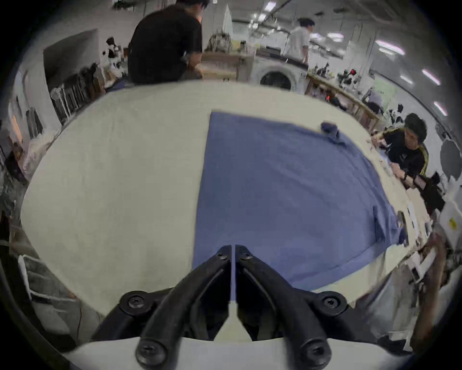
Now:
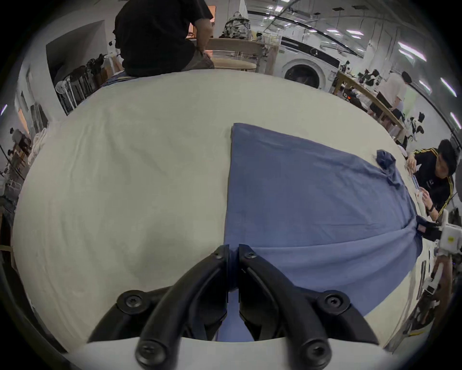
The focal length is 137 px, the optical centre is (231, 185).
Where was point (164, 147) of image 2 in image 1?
[177, 121]
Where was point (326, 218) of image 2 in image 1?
[271, 150]
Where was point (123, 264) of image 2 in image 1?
[154, 166]
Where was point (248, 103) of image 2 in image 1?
[225, 101]
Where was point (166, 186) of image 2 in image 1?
[181, 135]
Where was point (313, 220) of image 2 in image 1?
[261, 150]
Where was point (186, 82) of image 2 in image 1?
[182, 89]
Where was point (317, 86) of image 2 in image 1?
[289, 88]
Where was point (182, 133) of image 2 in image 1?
[186, 115]
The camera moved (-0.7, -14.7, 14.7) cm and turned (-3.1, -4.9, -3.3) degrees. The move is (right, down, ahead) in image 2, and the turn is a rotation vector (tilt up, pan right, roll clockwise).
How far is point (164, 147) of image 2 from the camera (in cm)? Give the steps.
Same point in image 1: (177, 121)
Lens distortion: too large to triangulate
Depth ~ 19.3 cm
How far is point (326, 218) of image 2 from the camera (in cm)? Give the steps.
Same point in image 1: (271, 150)
Lens distortion: too large to triangulate
Depth ~ 16.7 cm
